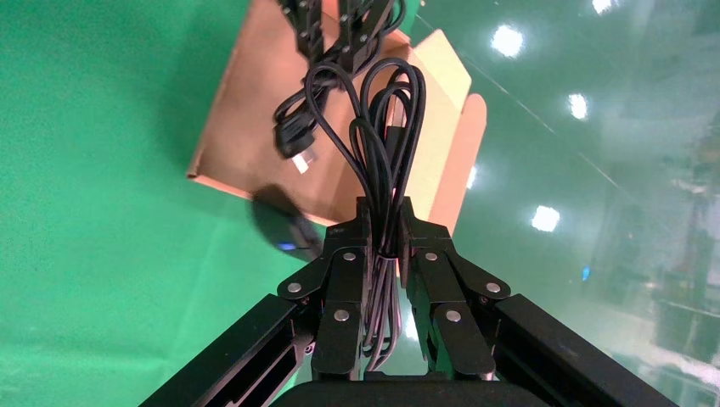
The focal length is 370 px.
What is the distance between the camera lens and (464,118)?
1.843 ft

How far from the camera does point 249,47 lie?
15.06 inches

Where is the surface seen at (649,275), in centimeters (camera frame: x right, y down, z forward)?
(81.1, 19.2, 103.7)

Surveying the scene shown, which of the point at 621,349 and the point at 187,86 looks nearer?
the point at 187,86

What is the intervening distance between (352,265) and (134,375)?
0.352 m

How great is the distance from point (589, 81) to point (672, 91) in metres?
0.452

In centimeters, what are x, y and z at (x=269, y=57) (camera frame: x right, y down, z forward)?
(-9.9, -16.1, 39.5)

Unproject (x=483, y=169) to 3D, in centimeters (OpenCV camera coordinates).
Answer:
(19.6, -6.2, 59.9)

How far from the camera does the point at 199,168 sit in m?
0.366

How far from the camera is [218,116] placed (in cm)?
37.1

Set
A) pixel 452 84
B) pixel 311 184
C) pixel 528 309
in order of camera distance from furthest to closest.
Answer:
pixel 452 84 > pixel 311 184 > pixel 528 309

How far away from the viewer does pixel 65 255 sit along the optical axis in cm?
31.4

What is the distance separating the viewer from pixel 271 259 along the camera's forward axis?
1.365 ft

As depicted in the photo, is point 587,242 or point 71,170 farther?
point 587,242

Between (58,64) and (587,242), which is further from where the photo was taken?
(587,242)

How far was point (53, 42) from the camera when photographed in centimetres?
29.8

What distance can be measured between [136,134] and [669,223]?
1339mm

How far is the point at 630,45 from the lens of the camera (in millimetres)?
840

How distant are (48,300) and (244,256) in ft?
0.547

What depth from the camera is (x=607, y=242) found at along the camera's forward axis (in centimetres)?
87.3

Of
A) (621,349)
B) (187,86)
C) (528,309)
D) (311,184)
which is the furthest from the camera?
(621,349)

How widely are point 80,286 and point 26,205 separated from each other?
78 mm

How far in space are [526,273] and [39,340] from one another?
699 millimetres
